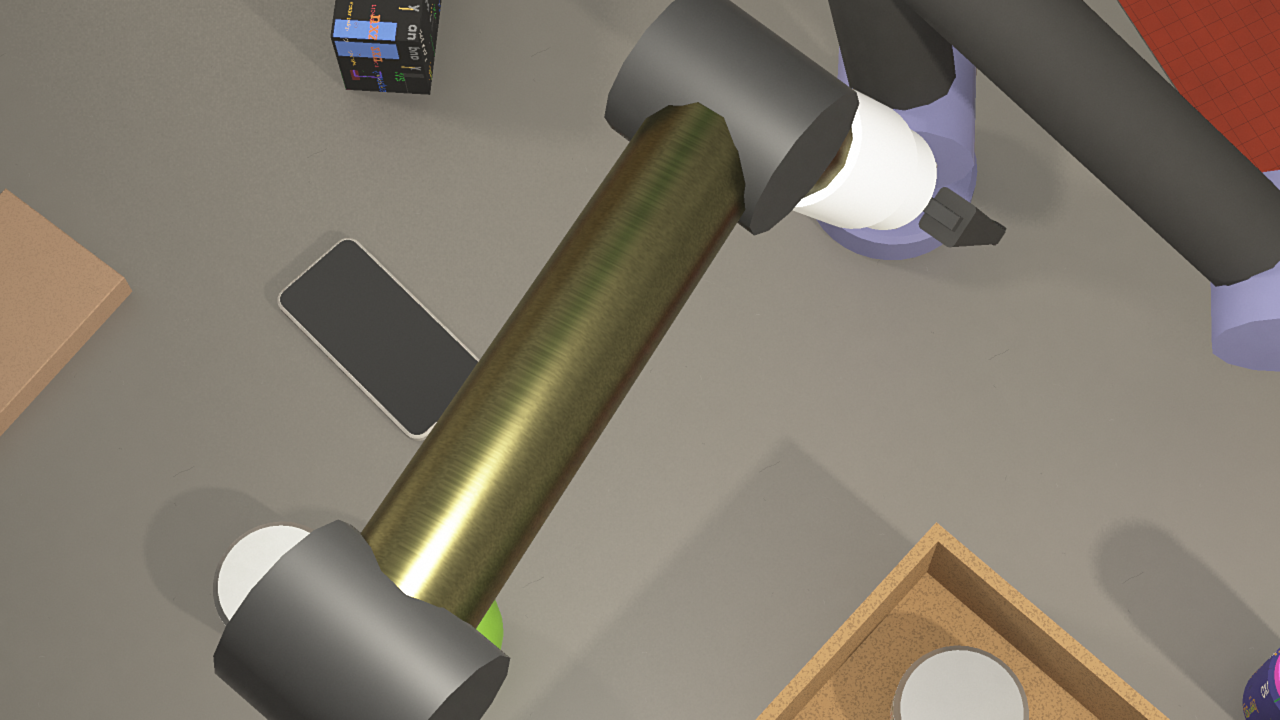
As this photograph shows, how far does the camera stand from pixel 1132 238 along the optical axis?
161.4 cm

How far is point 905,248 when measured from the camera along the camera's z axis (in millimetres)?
1589

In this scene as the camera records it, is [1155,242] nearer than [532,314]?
No

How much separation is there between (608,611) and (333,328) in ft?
0.896

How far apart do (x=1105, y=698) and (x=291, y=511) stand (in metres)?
0.543

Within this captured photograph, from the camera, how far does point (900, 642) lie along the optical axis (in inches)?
59.50

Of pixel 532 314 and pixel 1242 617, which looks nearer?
pixel 532 314

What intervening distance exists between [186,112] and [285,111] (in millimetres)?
71

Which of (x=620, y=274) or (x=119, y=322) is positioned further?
(x=119, y=322)

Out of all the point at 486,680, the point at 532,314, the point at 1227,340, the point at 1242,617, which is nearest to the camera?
the point at 486,680

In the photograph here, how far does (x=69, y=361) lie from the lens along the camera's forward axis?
1.594 meters

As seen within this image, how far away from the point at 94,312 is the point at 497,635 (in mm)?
365

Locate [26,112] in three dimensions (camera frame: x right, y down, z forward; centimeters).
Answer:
(-43.8, -17.7, 166.3)

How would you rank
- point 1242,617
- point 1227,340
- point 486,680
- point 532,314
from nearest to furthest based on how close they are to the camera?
point 486,680, point 532,314, point 1227,340, point 1242,617

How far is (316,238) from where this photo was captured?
1.624 metres

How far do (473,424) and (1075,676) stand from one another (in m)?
0.650

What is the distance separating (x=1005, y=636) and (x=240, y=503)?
512 millimetres

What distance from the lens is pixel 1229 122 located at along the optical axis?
2.415 metres

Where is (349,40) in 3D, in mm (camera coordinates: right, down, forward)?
(-199, -219, 1595)

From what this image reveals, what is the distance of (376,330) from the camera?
159.0 centimetres

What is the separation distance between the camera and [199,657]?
1519mm

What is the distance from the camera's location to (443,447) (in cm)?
93.0

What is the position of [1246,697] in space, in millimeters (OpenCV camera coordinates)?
(385, 214, 1480)
